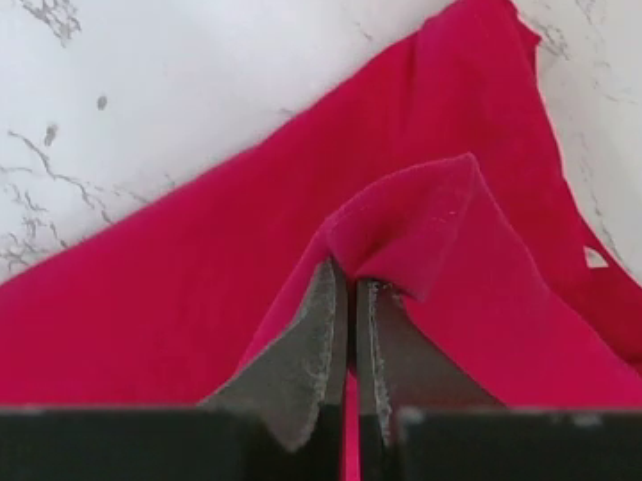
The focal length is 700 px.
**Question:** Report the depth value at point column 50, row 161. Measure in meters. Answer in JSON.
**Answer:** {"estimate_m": 0.311}

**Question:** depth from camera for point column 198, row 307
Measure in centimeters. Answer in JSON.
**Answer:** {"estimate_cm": 29.8}

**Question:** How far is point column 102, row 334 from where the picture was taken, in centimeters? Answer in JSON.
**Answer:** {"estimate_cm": 29.5}

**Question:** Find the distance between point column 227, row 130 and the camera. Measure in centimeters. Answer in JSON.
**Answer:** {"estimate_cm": 30.7}

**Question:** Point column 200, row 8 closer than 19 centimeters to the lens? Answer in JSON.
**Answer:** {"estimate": false}

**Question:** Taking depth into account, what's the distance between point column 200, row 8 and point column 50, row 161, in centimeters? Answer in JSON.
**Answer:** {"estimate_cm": 9.5}

